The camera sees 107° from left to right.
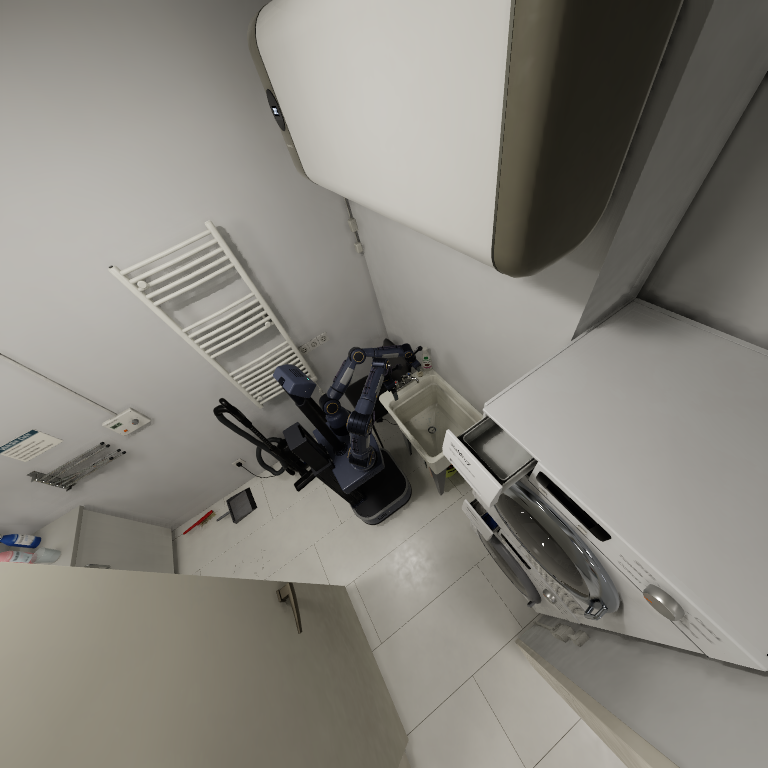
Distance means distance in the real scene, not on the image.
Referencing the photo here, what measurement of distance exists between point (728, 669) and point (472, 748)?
173.4cm

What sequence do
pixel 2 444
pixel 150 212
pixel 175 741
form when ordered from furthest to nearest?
pixel 2 444, pixel 150 212, pixel 175 741

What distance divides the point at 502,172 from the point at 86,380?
83.67 inches

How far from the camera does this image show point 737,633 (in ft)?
1.451

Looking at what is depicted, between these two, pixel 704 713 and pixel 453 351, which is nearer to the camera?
pixel 704 713

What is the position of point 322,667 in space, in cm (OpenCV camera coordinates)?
(-27.0, 124.5, 123.3)

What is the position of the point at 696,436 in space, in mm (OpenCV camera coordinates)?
(684, 115, 614)

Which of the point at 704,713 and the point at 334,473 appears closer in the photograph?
the point at 704,713

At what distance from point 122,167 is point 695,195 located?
1922mm

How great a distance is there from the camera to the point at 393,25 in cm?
46.6

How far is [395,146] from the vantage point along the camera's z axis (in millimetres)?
627

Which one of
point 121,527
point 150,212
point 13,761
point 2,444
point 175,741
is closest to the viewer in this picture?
point 13,761

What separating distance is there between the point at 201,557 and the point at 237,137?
298.6 cm

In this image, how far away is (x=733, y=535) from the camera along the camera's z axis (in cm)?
50.9

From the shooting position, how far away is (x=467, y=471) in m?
0.739

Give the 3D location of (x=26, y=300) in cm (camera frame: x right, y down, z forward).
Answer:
(-155.9, -36.4, 122.4)

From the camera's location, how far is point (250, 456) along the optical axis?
2.552 m

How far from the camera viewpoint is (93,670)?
0.555 metres

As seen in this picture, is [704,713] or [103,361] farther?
[103,361]

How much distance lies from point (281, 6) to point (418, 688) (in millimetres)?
2994

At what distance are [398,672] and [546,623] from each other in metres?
0.944

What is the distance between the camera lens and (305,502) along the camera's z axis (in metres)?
2.495

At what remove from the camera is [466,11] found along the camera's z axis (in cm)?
36.6
